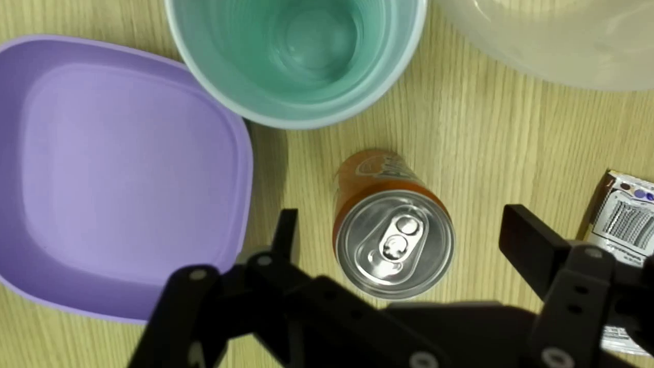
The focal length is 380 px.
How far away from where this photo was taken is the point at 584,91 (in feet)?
0.826

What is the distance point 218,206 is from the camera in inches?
10.87

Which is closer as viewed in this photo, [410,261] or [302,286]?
[302,286]

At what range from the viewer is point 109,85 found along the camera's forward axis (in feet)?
0.844

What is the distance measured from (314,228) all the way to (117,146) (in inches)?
5.97

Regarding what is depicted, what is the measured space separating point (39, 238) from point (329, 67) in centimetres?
24.7

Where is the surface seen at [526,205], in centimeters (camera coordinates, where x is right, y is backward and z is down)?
(14.4, -27.1, 1.5)

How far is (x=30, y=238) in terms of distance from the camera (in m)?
0.279

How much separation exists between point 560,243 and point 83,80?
0.954ft

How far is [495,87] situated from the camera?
0.253 m

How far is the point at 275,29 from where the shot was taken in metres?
0.245

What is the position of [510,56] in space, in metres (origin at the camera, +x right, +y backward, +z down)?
(0.096, -0.196, -0.066)

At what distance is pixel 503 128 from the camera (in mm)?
259

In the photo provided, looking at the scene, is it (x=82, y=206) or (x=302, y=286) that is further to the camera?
(x=82, y=206)

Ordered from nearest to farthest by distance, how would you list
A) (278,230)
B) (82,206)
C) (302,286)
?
(302,286) → (278,230) → (82,206)

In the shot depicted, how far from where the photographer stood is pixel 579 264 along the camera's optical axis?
0.365 ft

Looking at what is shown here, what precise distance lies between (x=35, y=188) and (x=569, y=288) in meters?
0.329

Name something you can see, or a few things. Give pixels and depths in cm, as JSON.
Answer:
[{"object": "purple plate", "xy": [131, 167], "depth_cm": 27.1}]
